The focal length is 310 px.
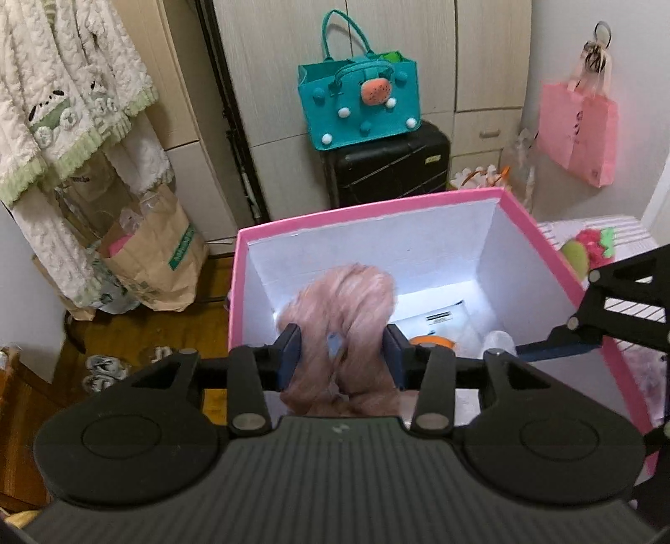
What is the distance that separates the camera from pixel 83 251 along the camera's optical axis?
1.865 feet

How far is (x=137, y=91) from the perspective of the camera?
604 mm

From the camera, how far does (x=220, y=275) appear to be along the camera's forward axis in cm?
117.0

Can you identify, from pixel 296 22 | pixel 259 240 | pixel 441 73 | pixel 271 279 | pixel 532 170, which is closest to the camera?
pixel 259 240

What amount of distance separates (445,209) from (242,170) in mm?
1066

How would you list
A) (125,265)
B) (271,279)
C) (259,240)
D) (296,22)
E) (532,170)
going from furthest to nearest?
(532,170)
(125,265)
(296,22)
(271,279)
(259,240)

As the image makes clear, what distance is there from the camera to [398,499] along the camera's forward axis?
0.116 ft

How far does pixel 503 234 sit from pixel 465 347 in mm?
92

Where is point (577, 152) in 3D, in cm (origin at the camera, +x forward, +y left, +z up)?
(69.1, -71.6, 31.8)

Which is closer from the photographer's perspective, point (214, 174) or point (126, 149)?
point (126, 149)

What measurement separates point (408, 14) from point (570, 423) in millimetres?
966

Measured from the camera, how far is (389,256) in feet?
0.785

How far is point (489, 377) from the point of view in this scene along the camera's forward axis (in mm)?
76

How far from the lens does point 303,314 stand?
0.487 ft

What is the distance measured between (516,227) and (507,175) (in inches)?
40.67

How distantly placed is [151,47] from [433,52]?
0.846 m

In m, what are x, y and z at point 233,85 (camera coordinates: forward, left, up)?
(0.716, 0.280, 0.467)

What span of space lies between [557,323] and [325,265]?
173 millimetres

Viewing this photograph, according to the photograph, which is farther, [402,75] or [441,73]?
[441,73]

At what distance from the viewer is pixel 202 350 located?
3.182ft

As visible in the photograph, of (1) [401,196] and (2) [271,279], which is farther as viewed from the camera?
(1) [401,196]

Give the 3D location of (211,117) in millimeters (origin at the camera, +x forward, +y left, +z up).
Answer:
(942, 439, 491)

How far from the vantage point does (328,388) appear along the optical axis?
0.131m
